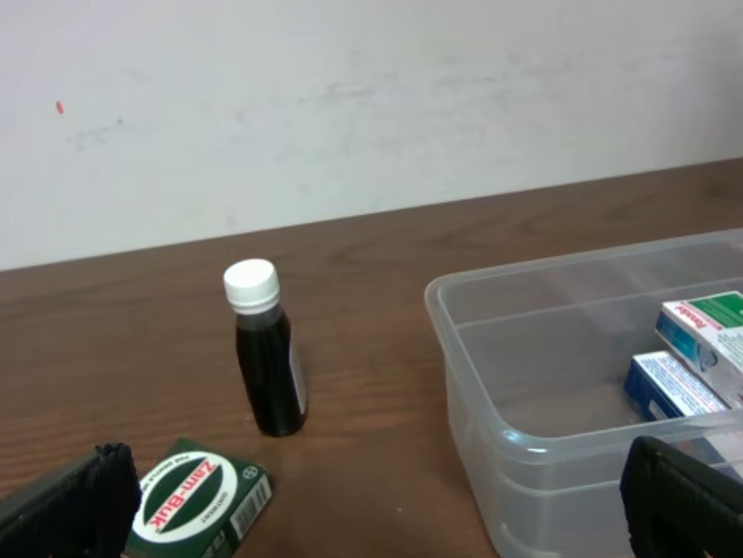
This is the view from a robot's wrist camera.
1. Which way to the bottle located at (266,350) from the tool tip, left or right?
left
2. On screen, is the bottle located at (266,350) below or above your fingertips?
above
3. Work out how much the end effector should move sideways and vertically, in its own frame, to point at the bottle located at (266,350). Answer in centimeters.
left: 5.9 centimeters / down: 9.3 centimeters
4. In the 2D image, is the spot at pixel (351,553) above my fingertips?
no
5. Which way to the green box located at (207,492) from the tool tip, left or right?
left
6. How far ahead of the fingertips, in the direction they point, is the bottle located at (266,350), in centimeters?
18.1 centimeters
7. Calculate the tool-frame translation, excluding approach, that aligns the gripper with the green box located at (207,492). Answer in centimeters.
left: 8.3 centimeters / down: 14.3 centimeters
